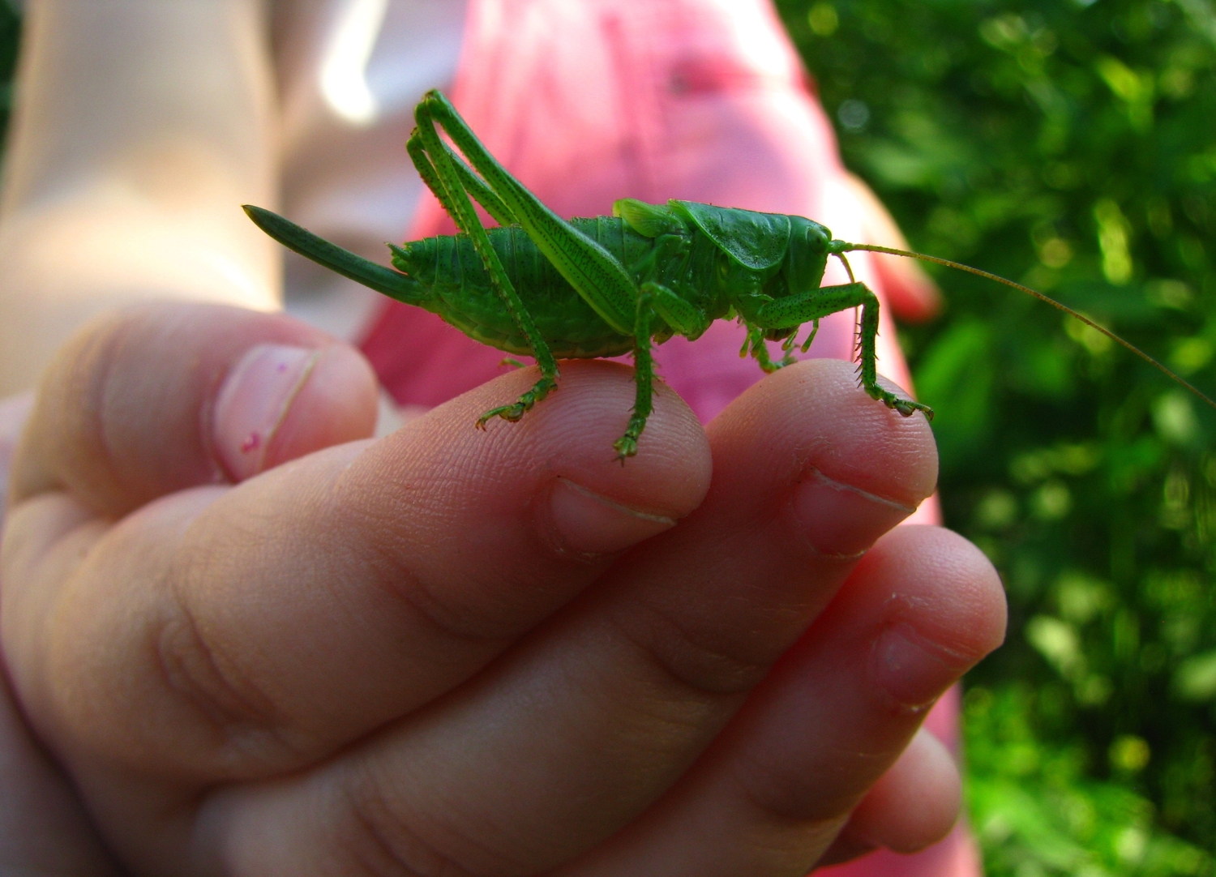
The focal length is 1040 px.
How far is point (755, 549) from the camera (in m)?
0.061
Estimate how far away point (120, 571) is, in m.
0.072
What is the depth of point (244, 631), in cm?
6.5
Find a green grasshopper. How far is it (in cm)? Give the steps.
Position in the image: (610, 274)
Endpoints: (245, 208), (1215, 405)
Span in pixels = √((1215 - 245)² + (405 - 208)²) = 990 px
Real span ≈ 6.6 cm
Depth = focal length · real span / span in pixels = 1040 · 6.6 / 990 = 6.9 cm
